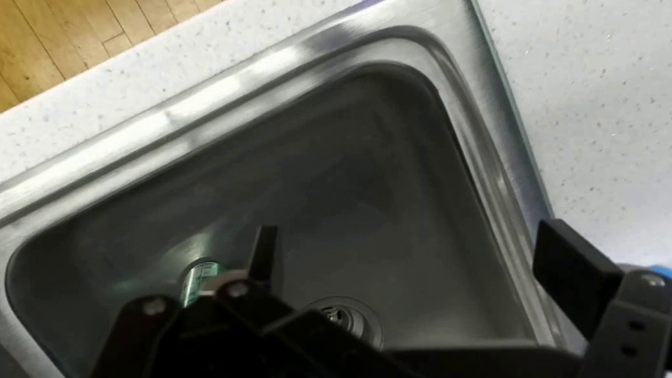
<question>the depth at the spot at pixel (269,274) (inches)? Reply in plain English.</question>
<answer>4.9 in.</answer>
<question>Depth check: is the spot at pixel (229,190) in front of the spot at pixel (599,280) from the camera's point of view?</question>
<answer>nope</answer>
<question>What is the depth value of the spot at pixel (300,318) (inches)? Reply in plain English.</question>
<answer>Depth: 3.8 in.</answer>
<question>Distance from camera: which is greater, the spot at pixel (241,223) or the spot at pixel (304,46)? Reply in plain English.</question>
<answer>The farther one is the spot at pixel (241,223).</answer>
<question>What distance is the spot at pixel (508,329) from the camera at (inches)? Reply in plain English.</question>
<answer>The depth is 19.6 in.</answer>
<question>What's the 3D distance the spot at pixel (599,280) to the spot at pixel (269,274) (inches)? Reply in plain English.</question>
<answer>Looks like 3.4 in.</answer>
